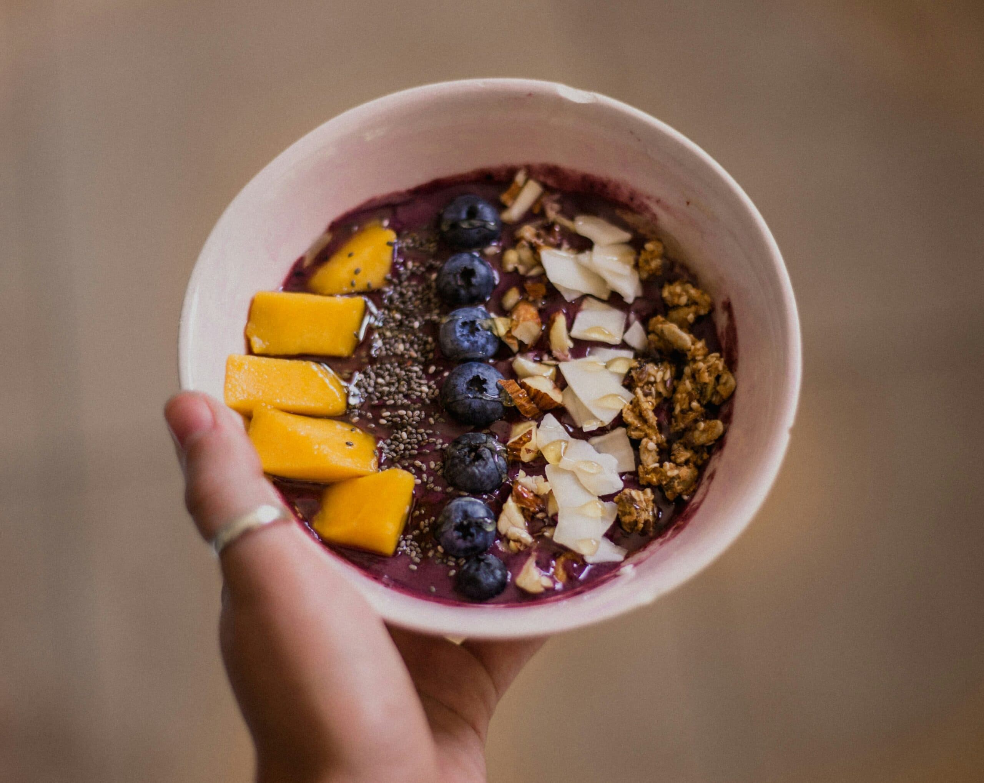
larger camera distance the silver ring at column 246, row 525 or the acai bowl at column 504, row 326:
The acai bowl.
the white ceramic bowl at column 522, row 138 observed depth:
274 mm.
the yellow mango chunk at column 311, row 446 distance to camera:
251 mm.
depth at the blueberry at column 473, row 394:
255 mm.
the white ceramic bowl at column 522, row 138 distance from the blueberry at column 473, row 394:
67 mm.
